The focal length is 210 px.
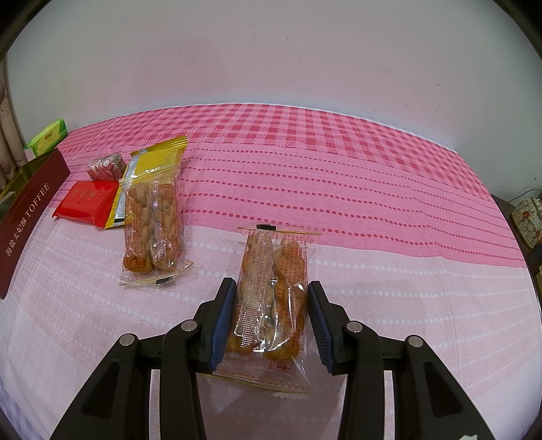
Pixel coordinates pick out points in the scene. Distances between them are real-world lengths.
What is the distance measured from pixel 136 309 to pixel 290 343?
9.7cm

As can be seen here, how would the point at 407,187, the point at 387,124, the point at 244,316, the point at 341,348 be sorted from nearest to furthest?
the point at 341,348
the point at 244,316
the point at 407,187
the point at 387,124

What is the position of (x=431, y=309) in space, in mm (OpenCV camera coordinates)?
(117, 63, 112)

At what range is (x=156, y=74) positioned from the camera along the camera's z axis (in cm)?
30.9

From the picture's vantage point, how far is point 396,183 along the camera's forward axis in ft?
0.68

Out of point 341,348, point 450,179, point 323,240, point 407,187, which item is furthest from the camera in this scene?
point 450,179

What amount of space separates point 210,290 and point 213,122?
257 mm

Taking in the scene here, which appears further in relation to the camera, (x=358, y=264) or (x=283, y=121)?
(x=283, y=121)

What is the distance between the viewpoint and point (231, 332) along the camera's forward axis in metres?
0.09

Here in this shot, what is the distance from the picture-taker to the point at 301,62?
0.950 feet

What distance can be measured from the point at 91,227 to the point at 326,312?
0.681 feet

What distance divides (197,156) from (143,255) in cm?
13.9

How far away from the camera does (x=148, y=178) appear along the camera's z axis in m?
0.16

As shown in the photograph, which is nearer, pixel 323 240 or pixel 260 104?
pixel 323 240

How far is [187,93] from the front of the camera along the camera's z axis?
1.124 ft

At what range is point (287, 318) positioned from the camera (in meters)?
0.09

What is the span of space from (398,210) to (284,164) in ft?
0.40

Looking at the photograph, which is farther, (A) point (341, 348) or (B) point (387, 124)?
(B) point (387, 124)

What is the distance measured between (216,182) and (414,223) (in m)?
0.19

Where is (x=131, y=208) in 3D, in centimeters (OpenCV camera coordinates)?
(-10.2, -0.9, 13.3)

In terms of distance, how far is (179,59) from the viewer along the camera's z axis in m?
0.29

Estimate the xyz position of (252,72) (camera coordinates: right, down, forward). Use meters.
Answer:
(-0.032, -0.261, 0.312)

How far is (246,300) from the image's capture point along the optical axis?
98mm
